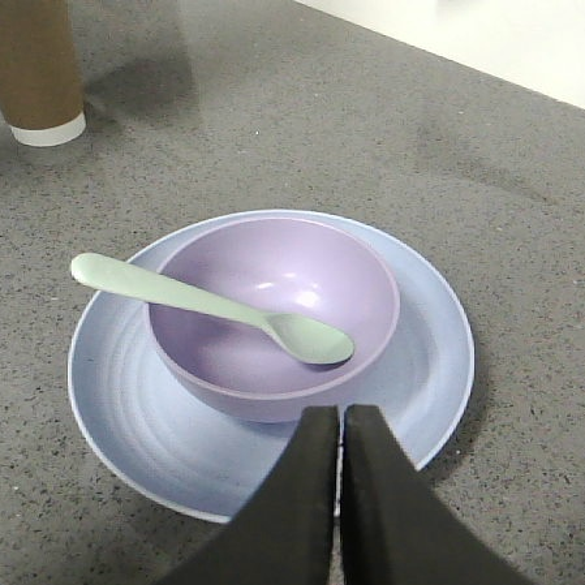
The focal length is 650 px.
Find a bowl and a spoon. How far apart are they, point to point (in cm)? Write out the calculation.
Bowl: pixel (272, 263), depth ≈ 41.0 cm
Spoon: pixel (313, 342), depth ≈ 37.9 cm
Difference across the image ≈ 5.5 cm
Depth difference = 41.0 - 37.9 = 3.1 cm
Distance = √(difference across the image² + depth difference²) = √(5.5² + 3.1²) = 6.3 cm
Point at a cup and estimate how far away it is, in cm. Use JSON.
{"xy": [21, 44], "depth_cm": 48.3}
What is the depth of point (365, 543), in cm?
7.8
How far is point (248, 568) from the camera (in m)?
0.069
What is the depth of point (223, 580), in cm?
6.6
